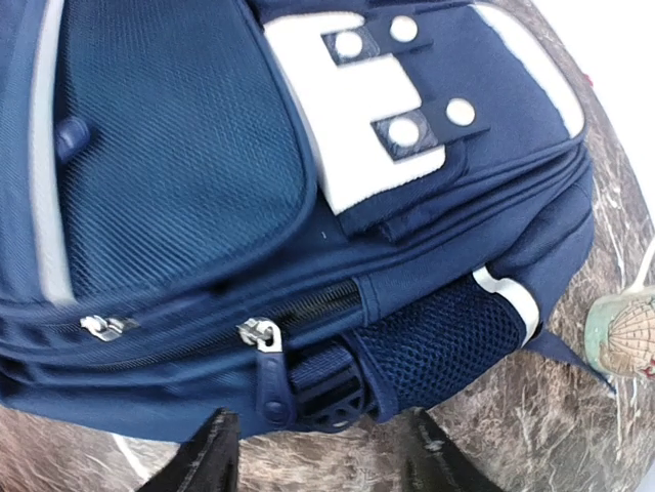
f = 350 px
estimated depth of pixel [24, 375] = 3.8 inches
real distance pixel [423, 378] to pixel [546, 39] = 17.4 inches
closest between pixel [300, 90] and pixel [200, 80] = pixel [200, 80]
